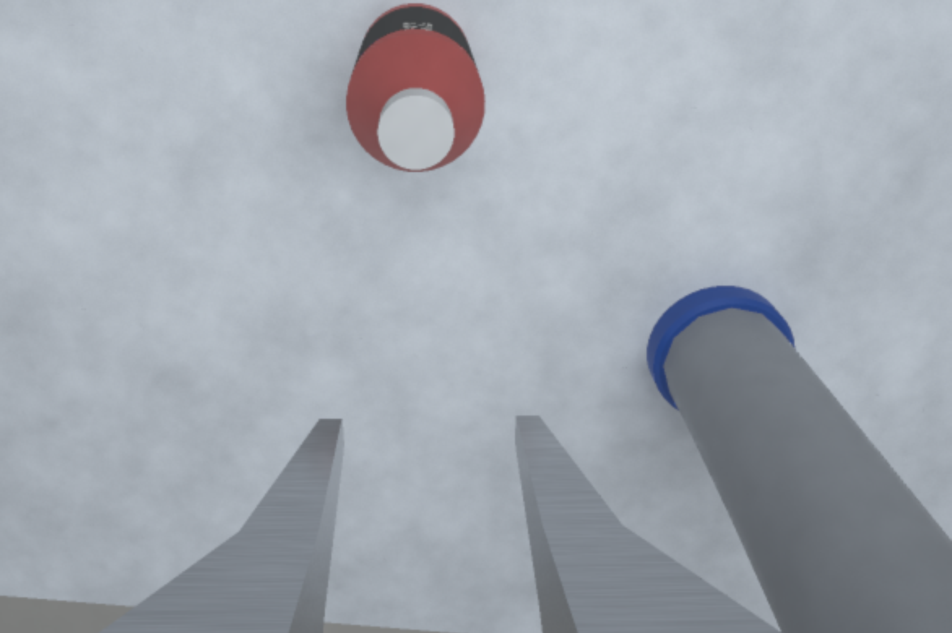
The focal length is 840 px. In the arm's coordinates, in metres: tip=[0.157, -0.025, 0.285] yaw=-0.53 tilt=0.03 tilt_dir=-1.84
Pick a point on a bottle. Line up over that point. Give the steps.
Bottle: at (415, 90)
Where the gripper would land: (420, 143)
Gap right in the image ≈ -0.002 m
Gap up in the image ≈ 0.019 m
Image right, in the arm's axes = (cos(yaw), sin(yaw)) = (cos(-0.53), sin(-0.53)) = (0.863, -0.506)
Image up, in the arm's axes = (-sin(yaw), cos(yaw)) = (0.506, 0.863)
Move = gap right * image right + gap up * image up = -0.002 * (0.863, -0.506) + 0.019 * (0.506, 0.863) = (0.008, 0.017) m
New position = tip + move = (0.157, -0.025) + (0.008, 0.017) = (0.165, -0.008) m
Distance to move = sqrt(0.008^2 + 0.017^2) = 0.019 m
Lined up already (within 0.02 m)? 0.019 < 0.02, so yes
